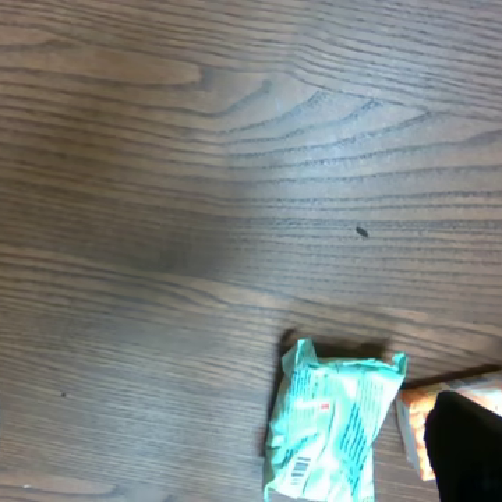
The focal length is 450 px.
the teal packet forward separation from the fingertips along the approach axis: 13.4 centimeters
left or right from the jaws to the teal packet: right
